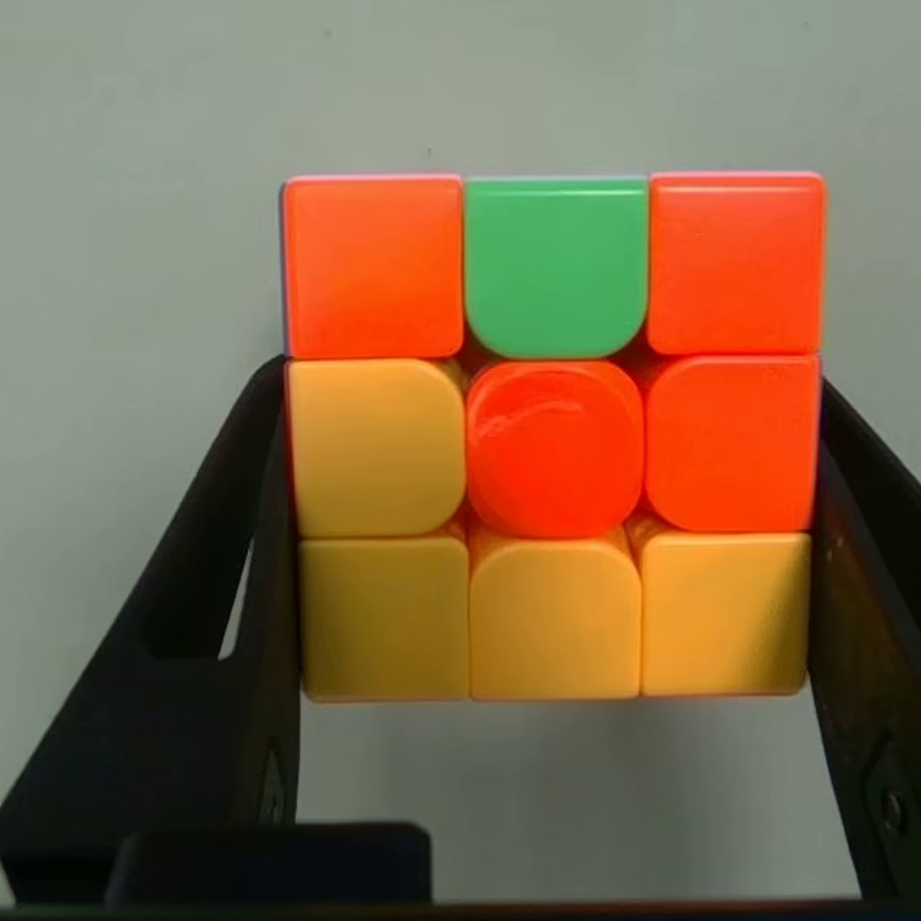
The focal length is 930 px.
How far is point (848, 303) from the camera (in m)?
0.148
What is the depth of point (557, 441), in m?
0.105
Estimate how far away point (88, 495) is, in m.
0.170
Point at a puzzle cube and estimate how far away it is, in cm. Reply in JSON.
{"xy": [722, 580], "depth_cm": 10.7}
